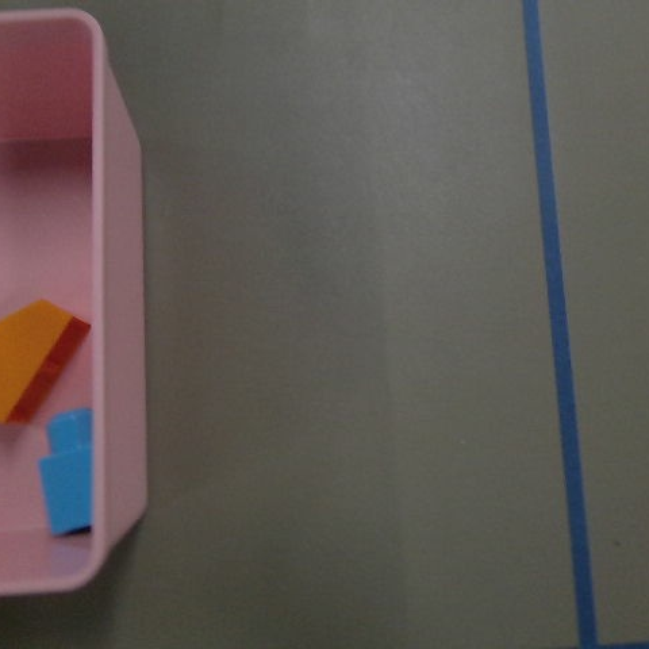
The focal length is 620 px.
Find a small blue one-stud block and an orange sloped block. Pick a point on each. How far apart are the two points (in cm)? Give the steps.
Small blue one-stud block: at (66, 469), depth ≈ 30.7 cm
Orange sloped block: at (3, 368), depth ≈ 31.2 cm
Difference across the image ≈ 6.0 cm
Depth difference = 31.2 − 30.7 = 0.5 cm
Distance = √(difference across the image² + depth difference²) = √(6.0² + 0.5²) = 6.0 cm
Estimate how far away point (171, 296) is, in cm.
35.4
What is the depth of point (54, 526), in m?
0.303
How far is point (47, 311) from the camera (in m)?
0.318
